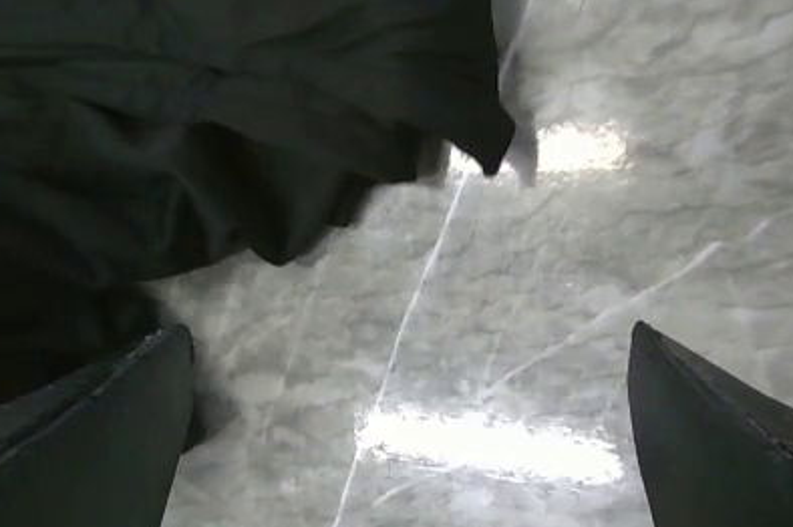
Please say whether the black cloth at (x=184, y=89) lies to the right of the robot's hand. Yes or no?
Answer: no
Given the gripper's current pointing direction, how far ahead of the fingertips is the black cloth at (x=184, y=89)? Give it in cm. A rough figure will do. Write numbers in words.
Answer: thirteen centimetres
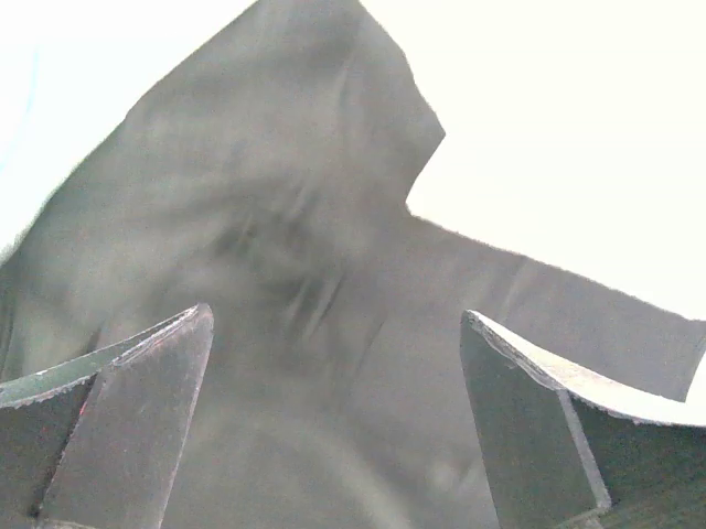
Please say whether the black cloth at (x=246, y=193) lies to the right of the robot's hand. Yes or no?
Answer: no
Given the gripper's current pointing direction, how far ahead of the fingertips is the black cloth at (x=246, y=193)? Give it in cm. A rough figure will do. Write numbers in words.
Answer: twelve centimetres
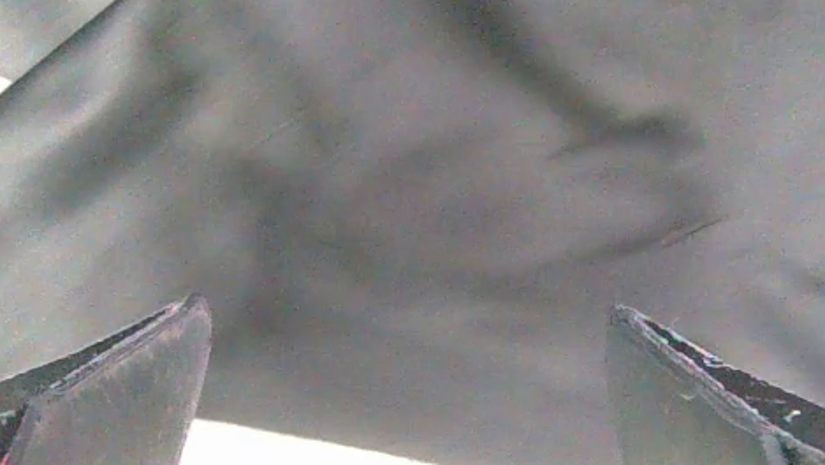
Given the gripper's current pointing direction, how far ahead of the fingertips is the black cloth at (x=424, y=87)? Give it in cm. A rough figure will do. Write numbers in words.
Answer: six centimetres
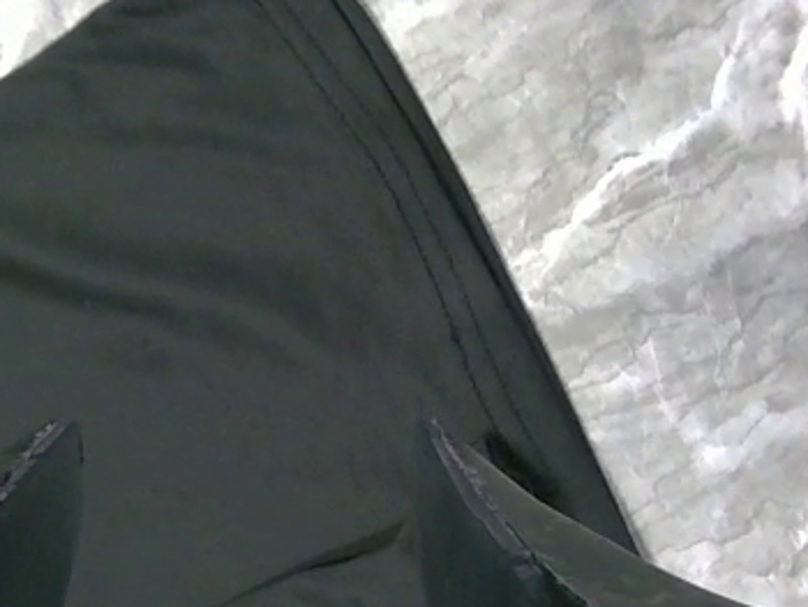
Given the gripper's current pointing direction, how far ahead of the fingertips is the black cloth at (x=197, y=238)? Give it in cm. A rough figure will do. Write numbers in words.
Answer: eleven centimetres
